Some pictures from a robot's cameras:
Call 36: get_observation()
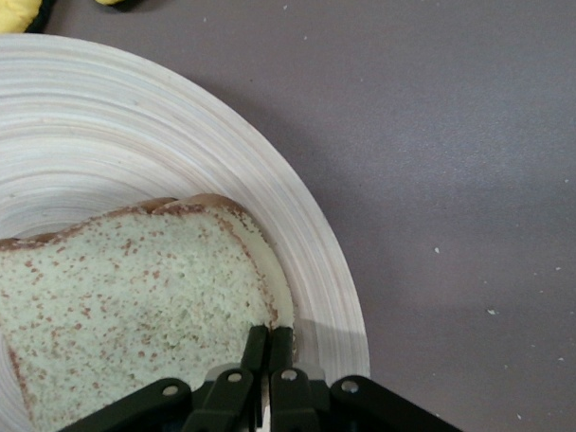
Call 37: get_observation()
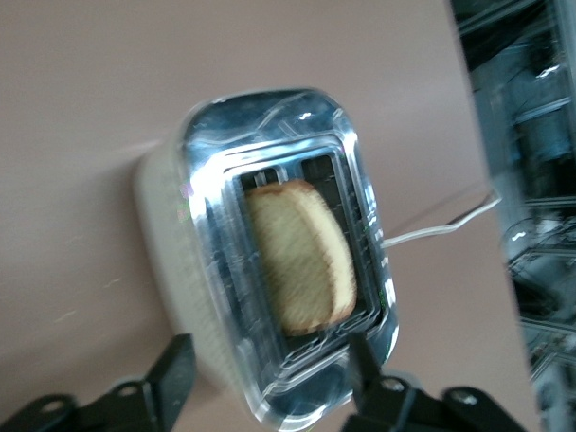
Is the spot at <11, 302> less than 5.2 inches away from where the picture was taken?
no
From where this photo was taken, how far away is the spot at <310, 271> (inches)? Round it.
10 inches
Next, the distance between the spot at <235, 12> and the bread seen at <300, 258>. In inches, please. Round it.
14 inches
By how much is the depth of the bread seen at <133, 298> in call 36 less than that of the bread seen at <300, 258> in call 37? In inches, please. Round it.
4 inches
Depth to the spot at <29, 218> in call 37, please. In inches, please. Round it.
13 inches
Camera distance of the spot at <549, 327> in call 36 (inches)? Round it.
7 inches
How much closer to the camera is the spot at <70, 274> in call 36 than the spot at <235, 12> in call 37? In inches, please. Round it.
11 inches
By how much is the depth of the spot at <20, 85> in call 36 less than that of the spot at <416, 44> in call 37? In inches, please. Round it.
18 inches
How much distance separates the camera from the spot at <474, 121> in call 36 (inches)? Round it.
7 inches
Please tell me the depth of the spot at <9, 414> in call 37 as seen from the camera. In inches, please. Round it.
13 inches
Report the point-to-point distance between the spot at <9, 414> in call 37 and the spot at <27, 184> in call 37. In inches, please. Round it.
8 inches
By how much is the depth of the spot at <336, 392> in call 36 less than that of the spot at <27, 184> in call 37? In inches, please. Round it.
9 inches
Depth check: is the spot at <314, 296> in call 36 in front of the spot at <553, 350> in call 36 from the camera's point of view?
yes
